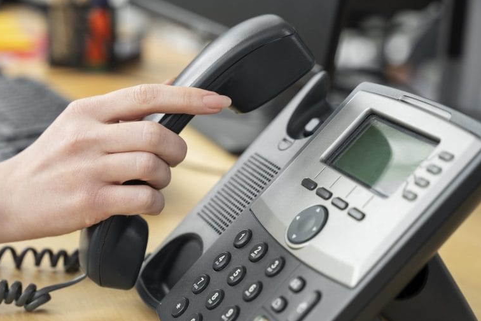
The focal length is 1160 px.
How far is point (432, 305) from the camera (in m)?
0.731
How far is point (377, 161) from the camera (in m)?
0.720
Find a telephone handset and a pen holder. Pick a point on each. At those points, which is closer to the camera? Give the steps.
Telephone handset: pixel (223, 73), depth ≈ 78.5 cm
Pen holder: pixel (81, 30), depth ≈ 152.8 cm
Comparison: 78.5 < 152.8
Answer: telephone handset
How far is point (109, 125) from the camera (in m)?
0.792
